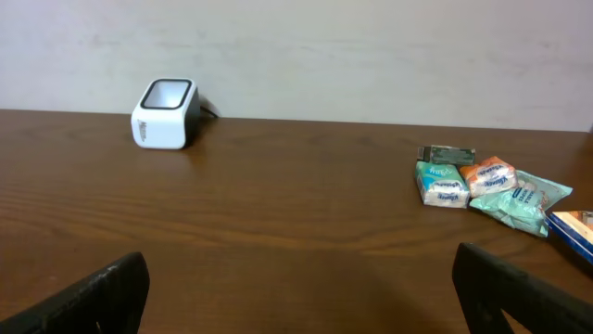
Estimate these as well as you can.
Input: What's the distance to the spot at 369,243 from the camera position?
Output: 334 mm from the camera.
Input: what is distance of the spot at 252,184 to the camera
Output: Looks like 427 mm.
Input: How far away from the viewer does the spot at 276,163 sit?
Output: Depth: 475 mm.
Input: What distance separates the spot at 422,244 from the spot at 276,163?
Output: Roughly 239 mm.
Input: How far does the spot at 485,108 lie from the point of view of this shot?
Output: Roughly 587 mm.
Input: How much farther from the camera is the spot at 324,62 than the spot at 422,244?
Output: 222 mm behind.
